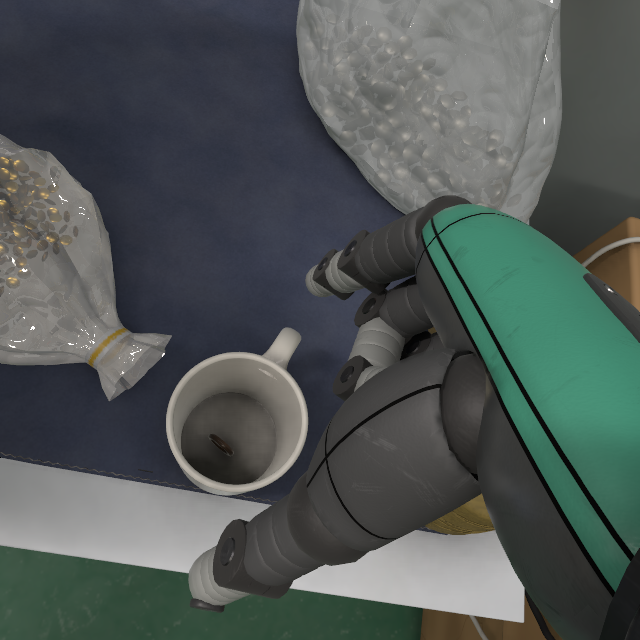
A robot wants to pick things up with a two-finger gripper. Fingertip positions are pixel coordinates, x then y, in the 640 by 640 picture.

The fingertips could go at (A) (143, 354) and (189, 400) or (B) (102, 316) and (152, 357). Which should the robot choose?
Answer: B

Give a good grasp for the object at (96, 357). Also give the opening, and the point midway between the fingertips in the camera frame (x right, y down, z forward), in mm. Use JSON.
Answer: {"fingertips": [[94, 337], [128, 366]], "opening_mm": 33, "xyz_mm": [-150, 23, 397]}

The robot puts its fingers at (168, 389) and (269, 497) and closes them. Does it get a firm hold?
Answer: Yes

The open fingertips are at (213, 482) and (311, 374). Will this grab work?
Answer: No

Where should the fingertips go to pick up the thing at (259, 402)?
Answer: [[178, 403], [276, 481]]

